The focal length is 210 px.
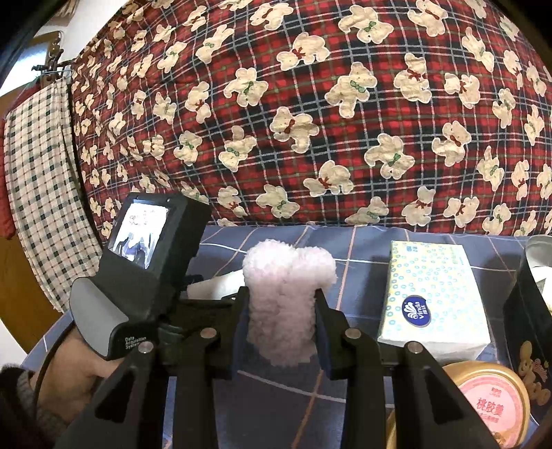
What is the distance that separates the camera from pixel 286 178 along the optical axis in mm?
336

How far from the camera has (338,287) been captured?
23.8 centimetres

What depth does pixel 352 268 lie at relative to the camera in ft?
0.863

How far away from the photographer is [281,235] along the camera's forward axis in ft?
1.201

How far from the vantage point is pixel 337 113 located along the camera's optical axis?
25.2cm

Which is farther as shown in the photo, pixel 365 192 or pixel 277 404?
pixel 365 192

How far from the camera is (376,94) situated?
0.713ft

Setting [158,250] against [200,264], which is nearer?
[158,250]

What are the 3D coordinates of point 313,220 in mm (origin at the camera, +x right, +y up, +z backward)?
(61, 31, -372)

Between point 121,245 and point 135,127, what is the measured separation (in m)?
0.426

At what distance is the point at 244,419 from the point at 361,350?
128mm

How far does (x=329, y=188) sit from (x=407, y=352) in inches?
11.54

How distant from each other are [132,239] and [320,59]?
1.003 feet

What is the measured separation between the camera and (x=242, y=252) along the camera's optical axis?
0.344m

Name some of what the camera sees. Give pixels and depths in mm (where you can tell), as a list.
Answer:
- tissue box (431, 296): 130 mm
- round pink-lidded tub (489, 404)
- thick red plaid quilt (310, 114): 264 mm
- checked cloth (37, 180)

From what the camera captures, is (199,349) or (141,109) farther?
(141,109)

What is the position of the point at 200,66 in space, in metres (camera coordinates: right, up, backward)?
(-0.135, 0.297, -0.258)

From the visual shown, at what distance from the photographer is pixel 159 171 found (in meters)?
0.424
